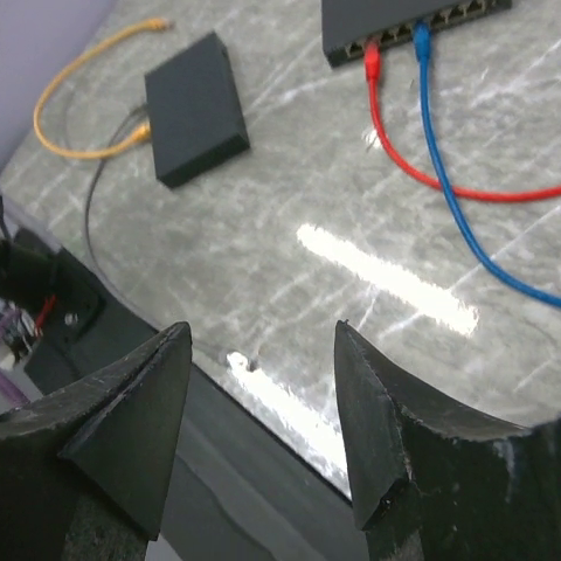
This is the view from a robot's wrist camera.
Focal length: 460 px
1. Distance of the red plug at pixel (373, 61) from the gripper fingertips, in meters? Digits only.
0.340
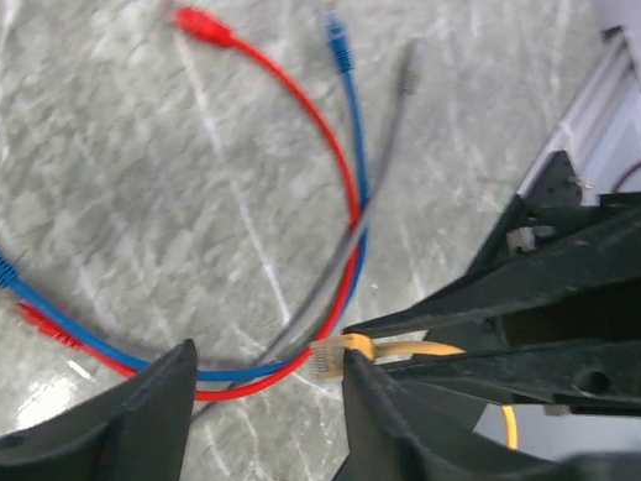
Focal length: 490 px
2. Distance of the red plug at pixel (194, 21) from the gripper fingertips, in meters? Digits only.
0.212
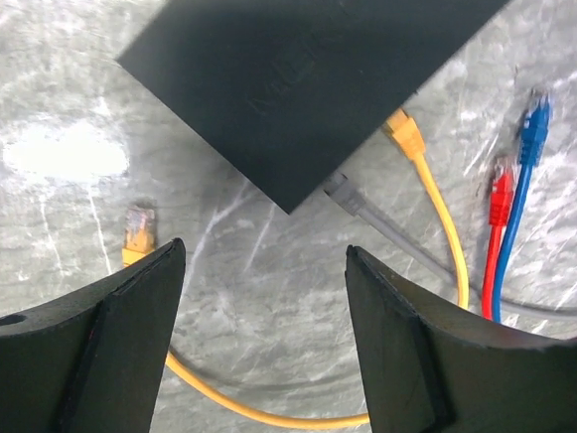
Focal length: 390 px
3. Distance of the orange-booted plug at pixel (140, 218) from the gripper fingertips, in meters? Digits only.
0.075
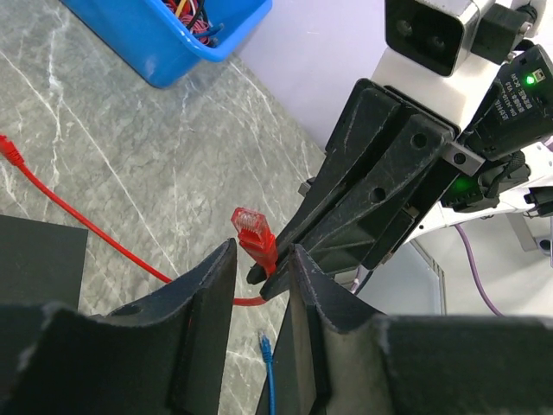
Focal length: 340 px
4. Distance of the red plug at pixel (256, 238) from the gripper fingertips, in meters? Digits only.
0.013
